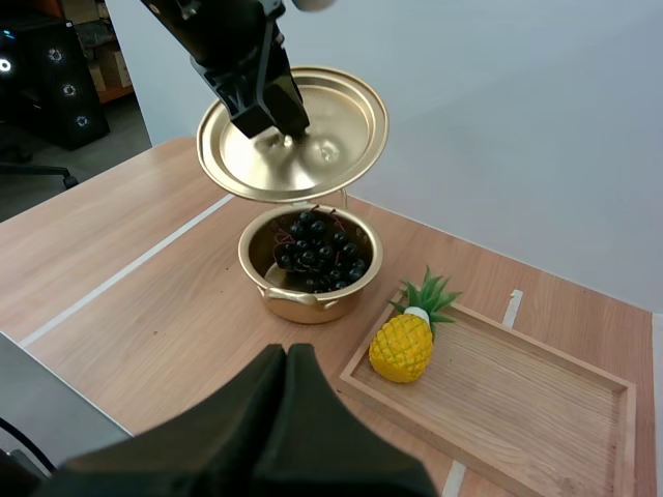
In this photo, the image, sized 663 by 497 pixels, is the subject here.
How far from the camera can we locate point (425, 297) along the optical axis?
0.432 meters

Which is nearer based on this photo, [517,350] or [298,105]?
[298,105]

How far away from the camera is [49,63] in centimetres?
173.2

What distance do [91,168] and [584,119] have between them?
199.4 centimetres

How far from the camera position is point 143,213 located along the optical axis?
606 mm

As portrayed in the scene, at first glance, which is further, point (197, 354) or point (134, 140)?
point (134, 140)

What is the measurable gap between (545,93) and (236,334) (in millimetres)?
434

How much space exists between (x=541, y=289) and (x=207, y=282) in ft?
1.433

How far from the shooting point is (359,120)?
1.242 feet

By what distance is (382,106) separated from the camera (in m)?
0.372

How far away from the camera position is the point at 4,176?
1.754 metres

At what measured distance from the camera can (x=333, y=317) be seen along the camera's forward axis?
0.466 metres

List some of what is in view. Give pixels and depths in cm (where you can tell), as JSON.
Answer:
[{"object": "yellow toy pineapple", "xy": [407, 342], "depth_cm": 38.1}, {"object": "gold pot", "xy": [309, 309]}, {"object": "wooden tray", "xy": [523, 399], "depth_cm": 40.7}, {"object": "gold lid", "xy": [325, 151], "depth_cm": 36.0}]

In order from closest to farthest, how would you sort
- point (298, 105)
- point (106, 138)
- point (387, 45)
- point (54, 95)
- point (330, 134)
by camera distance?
point (298, 105), point (330, 134), point (387, 45), point (54, 95), point (106, 138)

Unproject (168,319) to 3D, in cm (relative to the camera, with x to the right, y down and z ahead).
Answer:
(-19.3, 7.9, 46.5)

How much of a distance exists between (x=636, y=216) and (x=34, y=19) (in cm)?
228.1

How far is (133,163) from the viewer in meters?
0.706

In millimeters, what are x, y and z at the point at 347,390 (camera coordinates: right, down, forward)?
(13, 140, 403)
